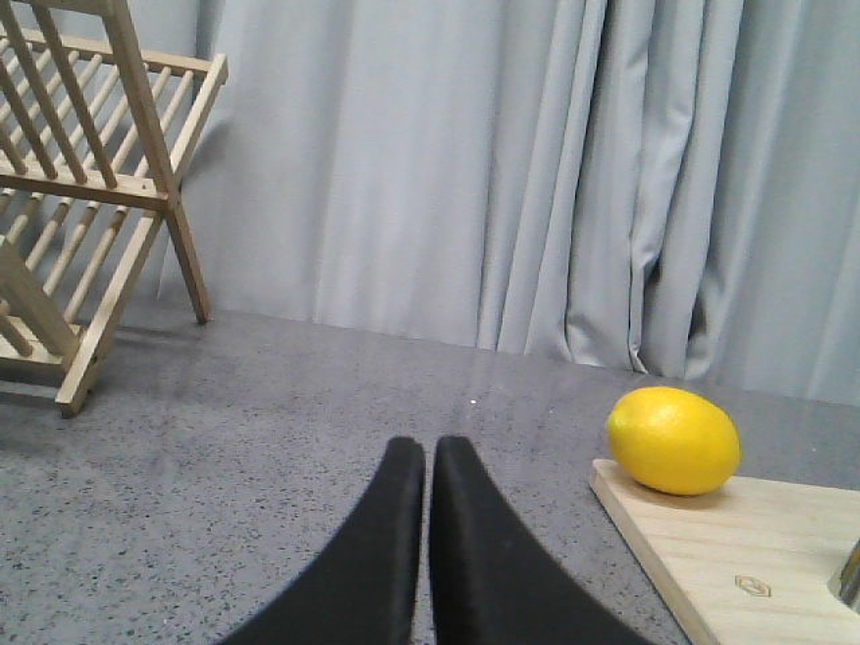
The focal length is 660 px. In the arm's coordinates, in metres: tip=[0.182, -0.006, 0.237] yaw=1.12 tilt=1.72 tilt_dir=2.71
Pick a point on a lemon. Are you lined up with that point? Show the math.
Lemon: pixel (676, 442)
Where the gripper would land if it went straight down: below the picture
Offset right in the picture ~ 0.163 m
Offset up in the picture ~ 0.255 m
Picture right, in the arm's axes = (cos(yaw), sin(yaw)) = (cos(1.12), sin(1.12)) = (0.436, 0.900)
Picture up, in the arm's axes = (-sin(yaw), cos(yaw)) = (-0.900, 0.436)
Move = offset right * picture right + offset up * picture up = 0.163 * (0.436, 0.900) + 0.255 * (-0.900, 0.436) = (-0.158, 0.258) m
Goal = tip + move = (0.182, -0.006) + (-0.158, 0.258) = (0.024, 0.252) m
Length of the move = sqrt((-0.158)**2 + 0.258**2) = 0.303 m
Lined up (within 0.02 m)? 0.303 >= 0.02, so no
